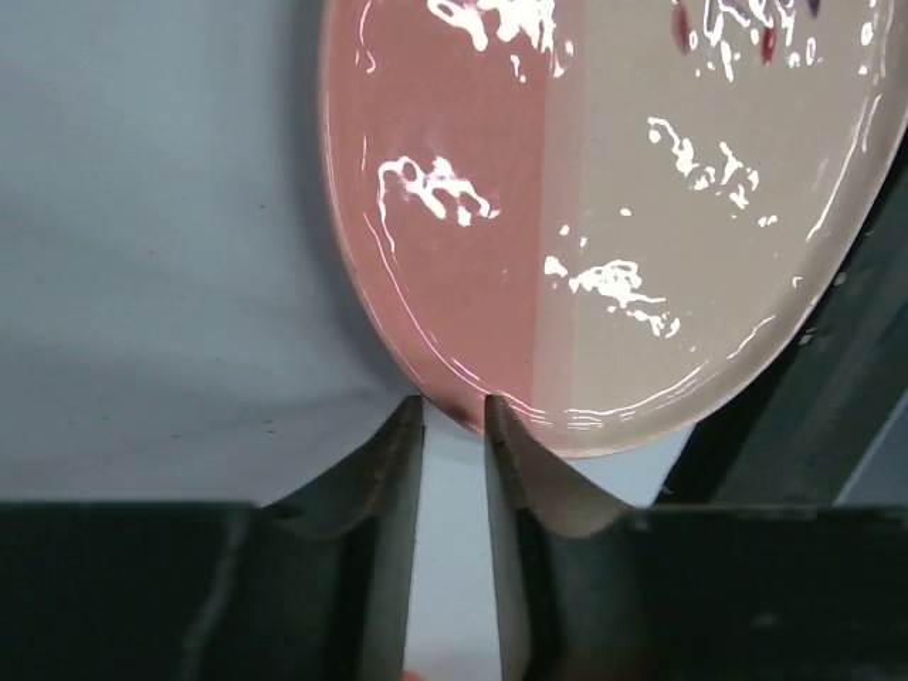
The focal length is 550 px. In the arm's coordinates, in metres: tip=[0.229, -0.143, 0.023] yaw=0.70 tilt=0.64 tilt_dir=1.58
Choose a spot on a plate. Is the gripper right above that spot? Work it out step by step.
Plate: at (600, 202)
Going straight down, the gripper lands at: (440, 395)
Gap right in the image ≈ 0.053 m
Gap up in the image ≈ 0.049 m
Image right, in the arm's axes = (cos(yaw), sin(yaw)) = (cos(0.70), sin(0.70)) = (0.765, 0.644)
Image up, in the arm's axes = (-sin(yaw), cos(yaw)) = (-0.644, 0.765)
Move = gap right * image right + gap up * image up = 0.053 * (0.765, 0.644) + 0.049 * (-0.644, 0.765) = (0.009, 0.072) m
Goal = tip + move = (0.229, -0.143) + (0.009, 0.072) = (0.238, -0.071) m
Distance to move = sqrt(0.009^2 + 0.072^2) = 0.073 m
Lined up (within 0.02 m)? 0.073 >= 0.02, so no
